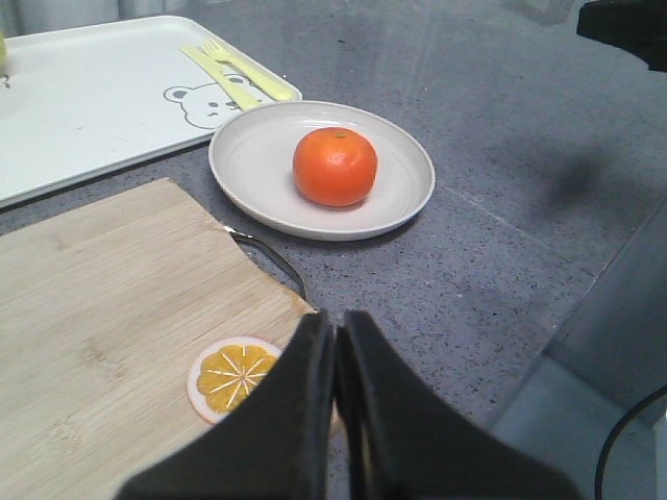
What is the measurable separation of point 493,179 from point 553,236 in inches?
3.41

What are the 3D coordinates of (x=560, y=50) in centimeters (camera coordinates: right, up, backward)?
(35.5, 27.7, -81.0)

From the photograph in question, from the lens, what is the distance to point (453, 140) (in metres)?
0.556

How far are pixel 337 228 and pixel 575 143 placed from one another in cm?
33.3

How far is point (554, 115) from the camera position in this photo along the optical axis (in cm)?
63.1

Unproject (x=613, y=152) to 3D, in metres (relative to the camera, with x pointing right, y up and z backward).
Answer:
(0.313, 0.084, -0.579)

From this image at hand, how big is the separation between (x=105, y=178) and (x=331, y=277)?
210mm

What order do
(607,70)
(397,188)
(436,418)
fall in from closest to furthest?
(436,418) < (397,188) < (607,70)

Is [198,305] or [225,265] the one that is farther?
[225,265]

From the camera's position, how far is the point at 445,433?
0.070m

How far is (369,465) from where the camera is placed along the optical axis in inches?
2.95

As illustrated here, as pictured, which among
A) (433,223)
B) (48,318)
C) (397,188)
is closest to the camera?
(48,318)

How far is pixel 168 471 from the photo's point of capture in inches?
2.40

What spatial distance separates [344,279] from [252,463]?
31.7cm

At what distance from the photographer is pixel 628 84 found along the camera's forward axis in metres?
0.738

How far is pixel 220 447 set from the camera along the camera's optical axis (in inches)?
2.62

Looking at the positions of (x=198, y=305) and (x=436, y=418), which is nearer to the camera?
(x=436, y=418)

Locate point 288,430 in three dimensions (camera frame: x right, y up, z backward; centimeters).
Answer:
(-0.6, -2.8, -7.1)

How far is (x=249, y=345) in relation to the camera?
0.985 ft

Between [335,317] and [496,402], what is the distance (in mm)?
115

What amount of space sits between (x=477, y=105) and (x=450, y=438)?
23.82 inches

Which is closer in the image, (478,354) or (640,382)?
(478,354)

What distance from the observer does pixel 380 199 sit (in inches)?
18.01
